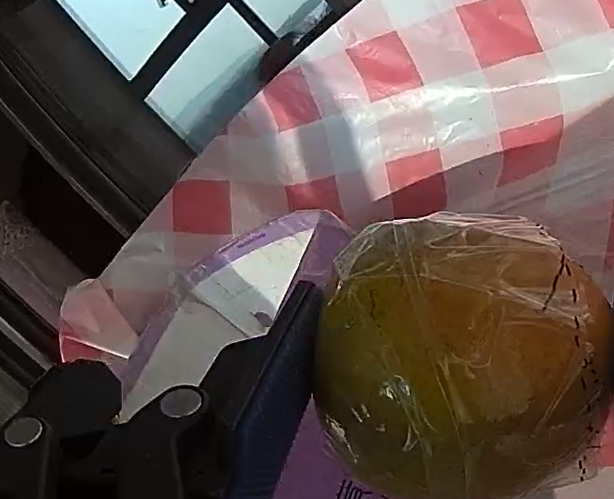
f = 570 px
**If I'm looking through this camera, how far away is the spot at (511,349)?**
8.9 centimeters

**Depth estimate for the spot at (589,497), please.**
19.9 centimeters

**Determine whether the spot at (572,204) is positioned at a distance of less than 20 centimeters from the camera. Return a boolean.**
False

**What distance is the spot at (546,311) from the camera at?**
9.2 centimeters

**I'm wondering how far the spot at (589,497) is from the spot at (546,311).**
15.9 centimeters

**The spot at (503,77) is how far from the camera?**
42.3 centimeters

